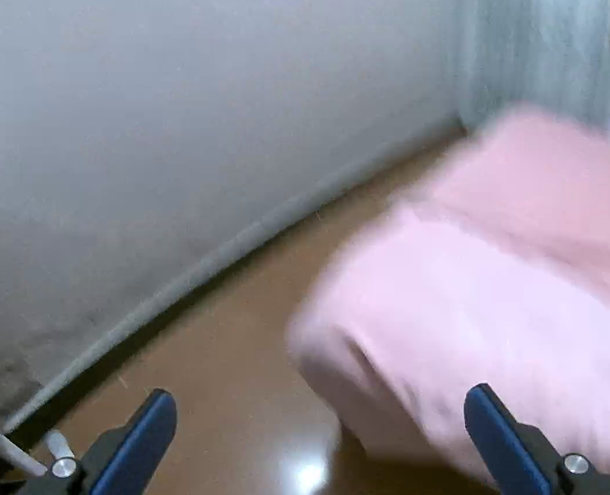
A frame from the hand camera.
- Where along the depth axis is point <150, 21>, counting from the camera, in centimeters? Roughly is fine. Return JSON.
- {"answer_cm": 63}
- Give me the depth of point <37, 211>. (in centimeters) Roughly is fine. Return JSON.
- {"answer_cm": 59}
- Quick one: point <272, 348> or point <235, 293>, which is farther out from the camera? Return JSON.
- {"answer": "point <235, 293>"}
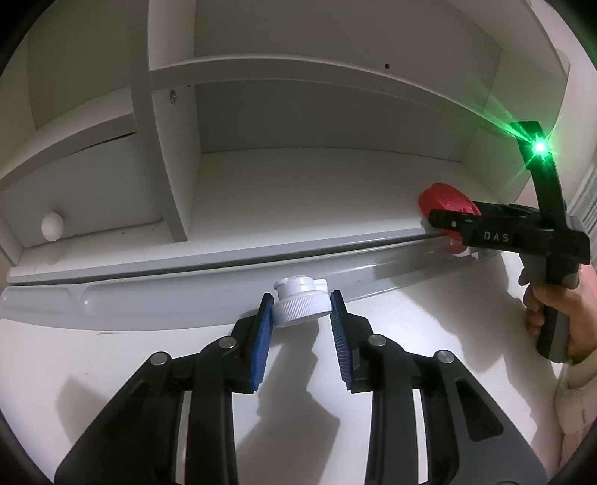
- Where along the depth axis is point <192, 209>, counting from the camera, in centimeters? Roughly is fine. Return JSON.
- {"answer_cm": 18}
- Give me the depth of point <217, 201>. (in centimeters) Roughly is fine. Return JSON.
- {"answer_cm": 19}
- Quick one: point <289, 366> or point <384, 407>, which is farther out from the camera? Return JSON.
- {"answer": "point <289, 366>"}
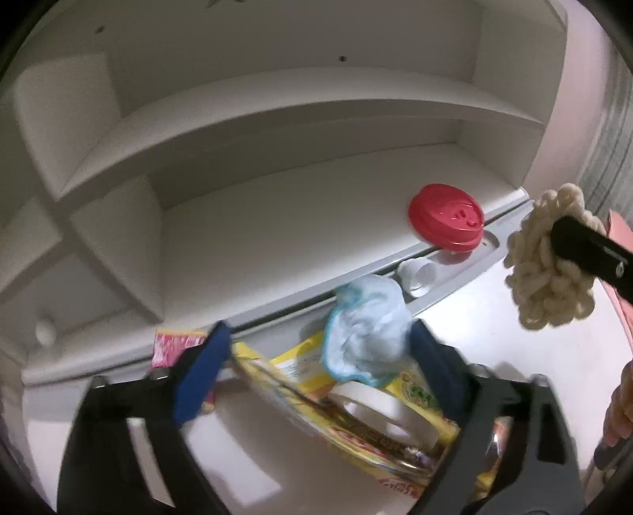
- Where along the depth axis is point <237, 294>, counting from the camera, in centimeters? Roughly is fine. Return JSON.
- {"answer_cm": 18}
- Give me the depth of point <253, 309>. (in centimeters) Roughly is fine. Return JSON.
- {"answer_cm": 17}
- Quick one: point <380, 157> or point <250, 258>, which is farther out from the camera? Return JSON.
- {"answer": "point <380, 157>"}
